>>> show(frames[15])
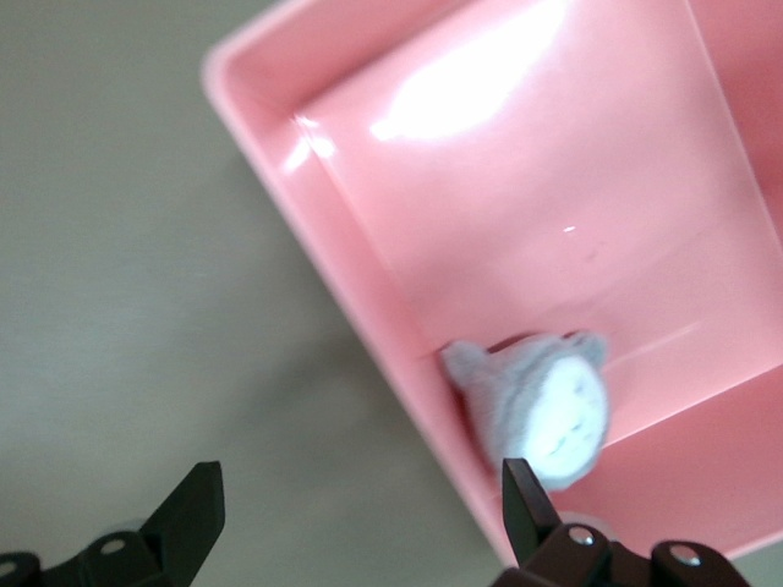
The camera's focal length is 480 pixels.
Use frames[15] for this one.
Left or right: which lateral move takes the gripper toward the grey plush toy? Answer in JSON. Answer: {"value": "right"}
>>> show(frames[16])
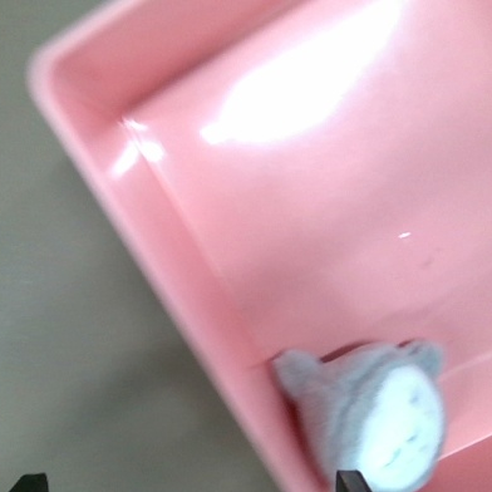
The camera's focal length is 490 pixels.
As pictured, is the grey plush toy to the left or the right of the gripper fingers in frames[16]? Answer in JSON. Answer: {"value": "right"}
